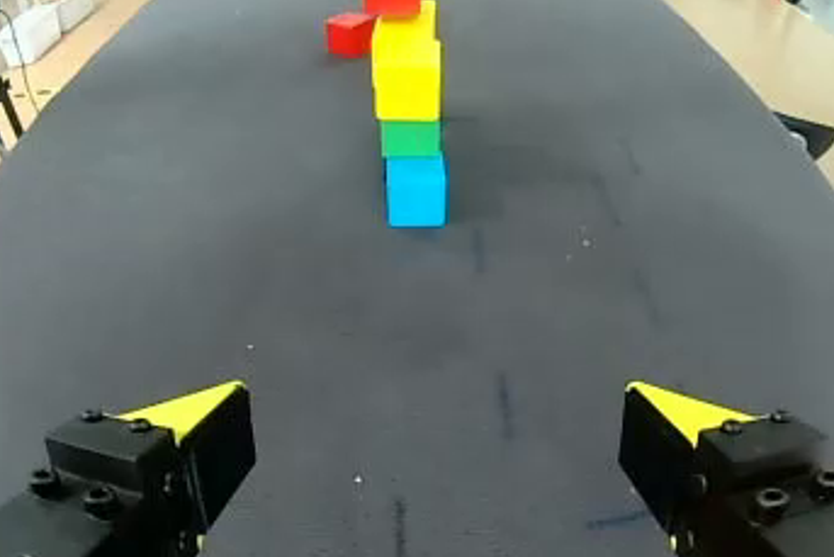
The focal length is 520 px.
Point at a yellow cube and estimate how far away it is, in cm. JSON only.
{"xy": [409, 64], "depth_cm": 22.9}
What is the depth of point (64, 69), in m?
2.078
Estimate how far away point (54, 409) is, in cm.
17.2
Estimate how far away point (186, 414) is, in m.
0.076
